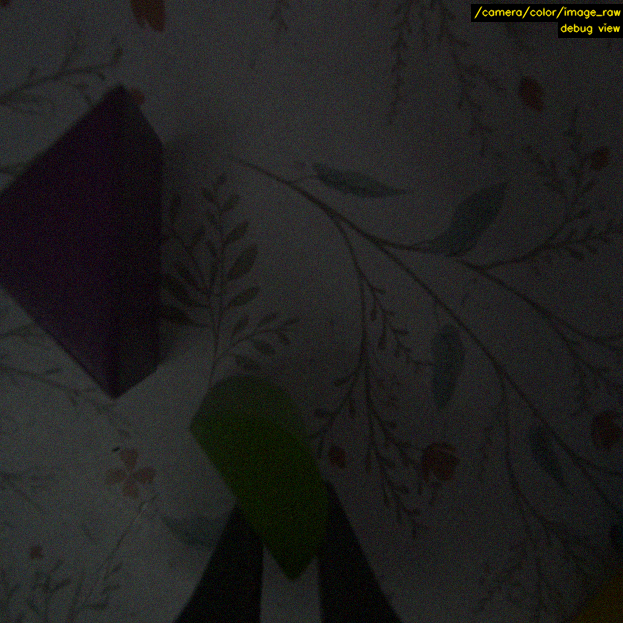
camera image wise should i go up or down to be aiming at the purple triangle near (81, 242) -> Up
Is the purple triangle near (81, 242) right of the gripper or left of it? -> Left
